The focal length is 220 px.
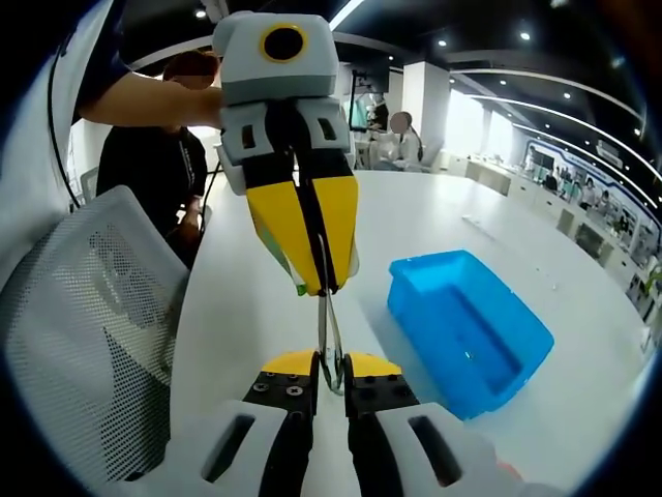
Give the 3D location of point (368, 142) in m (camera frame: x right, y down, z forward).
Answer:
(0.398, -1.235, 2.193)

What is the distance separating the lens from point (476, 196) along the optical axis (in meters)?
0.692

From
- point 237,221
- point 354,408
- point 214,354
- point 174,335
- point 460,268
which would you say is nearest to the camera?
point 354,408

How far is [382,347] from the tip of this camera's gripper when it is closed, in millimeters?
79

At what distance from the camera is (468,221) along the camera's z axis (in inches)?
18.27

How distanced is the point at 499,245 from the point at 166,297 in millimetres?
591

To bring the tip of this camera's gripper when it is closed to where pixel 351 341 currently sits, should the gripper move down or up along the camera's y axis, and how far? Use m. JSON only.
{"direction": "down", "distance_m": 0.021}

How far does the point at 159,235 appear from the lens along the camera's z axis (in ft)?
0.726

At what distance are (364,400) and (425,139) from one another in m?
4.264

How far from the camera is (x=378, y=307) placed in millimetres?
232

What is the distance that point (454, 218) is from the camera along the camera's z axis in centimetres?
46.3

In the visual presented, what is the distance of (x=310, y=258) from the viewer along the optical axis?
0.081 metres

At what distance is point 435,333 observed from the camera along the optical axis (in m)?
0.154

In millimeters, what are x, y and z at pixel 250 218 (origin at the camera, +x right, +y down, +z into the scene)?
(-162, -68, 406)

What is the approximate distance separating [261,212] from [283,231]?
0.013 m

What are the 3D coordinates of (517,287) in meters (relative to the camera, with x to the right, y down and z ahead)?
(0.299, 0.055, 0.257)

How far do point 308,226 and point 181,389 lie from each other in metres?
0.181

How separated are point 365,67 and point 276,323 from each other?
2081 mm

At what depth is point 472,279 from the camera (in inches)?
9.00

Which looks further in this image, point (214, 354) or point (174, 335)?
point (174, 335)

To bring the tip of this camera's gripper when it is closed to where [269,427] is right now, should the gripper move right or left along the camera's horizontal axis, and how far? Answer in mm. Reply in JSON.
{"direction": "left", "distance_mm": 22}

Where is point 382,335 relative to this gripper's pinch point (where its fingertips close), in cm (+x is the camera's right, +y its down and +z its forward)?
(4.4, 1.9, 7.3)

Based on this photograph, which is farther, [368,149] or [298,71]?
[368,149]

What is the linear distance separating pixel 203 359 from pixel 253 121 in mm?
197

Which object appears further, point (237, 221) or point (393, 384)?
point (237, 221)

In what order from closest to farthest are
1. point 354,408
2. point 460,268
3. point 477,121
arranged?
point 354,408 < point 460,268 < point 477,121

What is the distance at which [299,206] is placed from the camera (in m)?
0.085
